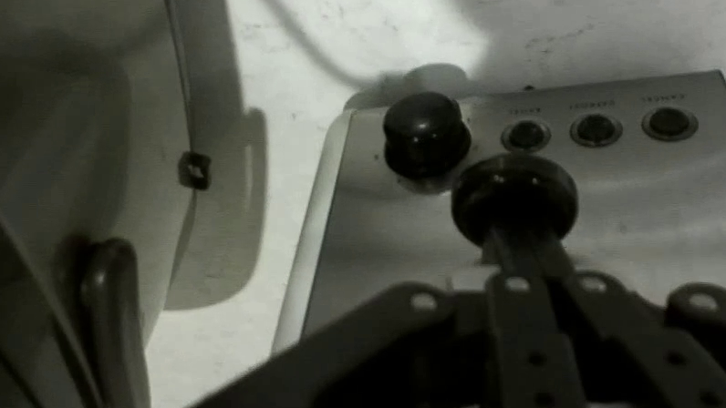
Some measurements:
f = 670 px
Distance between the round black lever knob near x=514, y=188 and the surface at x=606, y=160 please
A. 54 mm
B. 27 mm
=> A. 54 mm
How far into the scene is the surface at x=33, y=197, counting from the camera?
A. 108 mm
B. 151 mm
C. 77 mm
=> B. 151 mm
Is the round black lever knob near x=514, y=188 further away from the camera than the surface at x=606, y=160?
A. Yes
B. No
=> B. No
